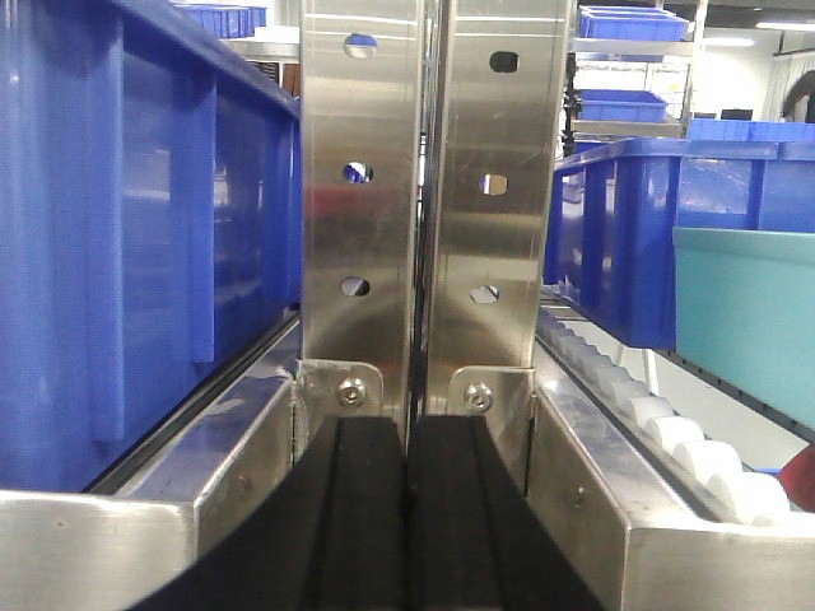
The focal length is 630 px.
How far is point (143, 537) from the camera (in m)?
0.15
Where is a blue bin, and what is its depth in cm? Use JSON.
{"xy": [150, 147], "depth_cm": 26.1}
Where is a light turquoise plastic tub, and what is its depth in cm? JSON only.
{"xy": [745, 283], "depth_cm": 41.3}
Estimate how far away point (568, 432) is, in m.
0.24
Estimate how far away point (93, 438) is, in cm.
23.3
